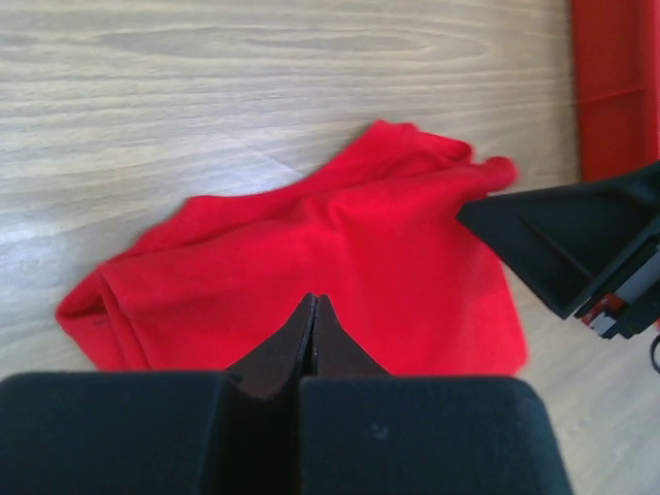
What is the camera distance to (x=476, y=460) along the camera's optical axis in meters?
0.029

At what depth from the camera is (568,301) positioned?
0.615ft

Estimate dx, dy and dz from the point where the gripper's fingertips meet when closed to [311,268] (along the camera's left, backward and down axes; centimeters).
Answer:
(0.5, -7.0, -1.0)

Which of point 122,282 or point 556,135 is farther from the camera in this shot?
point 556,135

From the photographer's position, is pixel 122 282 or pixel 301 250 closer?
pixel 122 282

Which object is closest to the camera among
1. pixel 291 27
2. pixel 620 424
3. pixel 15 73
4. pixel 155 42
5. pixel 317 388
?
pixel 317 388

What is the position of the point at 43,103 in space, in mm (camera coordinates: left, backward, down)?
(129, -178, -66)

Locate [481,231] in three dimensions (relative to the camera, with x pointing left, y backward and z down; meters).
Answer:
(-0.083, -0.226, -0.012)

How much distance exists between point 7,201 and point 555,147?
41.1 centimetres

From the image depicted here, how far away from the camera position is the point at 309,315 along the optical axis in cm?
12.0

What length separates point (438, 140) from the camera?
28.9cm

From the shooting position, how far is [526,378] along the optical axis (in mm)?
372

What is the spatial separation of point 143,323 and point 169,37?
14.3 cm

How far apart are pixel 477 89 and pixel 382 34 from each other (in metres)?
0.097

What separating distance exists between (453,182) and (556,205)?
0.250 feet

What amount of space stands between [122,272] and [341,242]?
111mm

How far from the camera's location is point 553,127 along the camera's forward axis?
14.63 inches

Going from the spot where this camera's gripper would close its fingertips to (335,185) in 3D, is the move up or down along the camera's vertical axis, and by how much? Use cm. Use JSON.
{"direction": "up", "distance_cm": 6.1}

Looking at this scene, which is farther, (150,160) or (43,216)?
(150,160)

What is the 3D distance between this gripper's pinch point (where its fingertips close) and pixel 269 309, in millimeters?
70

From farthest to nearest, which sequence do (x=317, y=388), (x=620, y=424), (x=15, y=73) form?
(x=620, y=424) → (x=15, y=73) → (x=317, y=388)

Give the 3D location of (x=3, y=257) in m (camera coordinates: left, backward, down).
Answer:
(0.143, -0.174, 0.002)

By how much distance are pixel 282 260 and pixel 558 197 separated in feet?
0.458

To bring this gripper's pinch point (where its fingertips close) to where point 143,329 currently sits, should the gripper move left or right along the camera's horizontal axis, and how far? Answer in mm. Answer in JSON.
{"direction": "left", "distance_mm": 81}

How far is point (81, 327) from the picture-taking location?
18.1cm

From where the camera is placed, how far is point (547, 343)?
385 mm

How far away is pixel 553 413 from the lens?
1.305ft
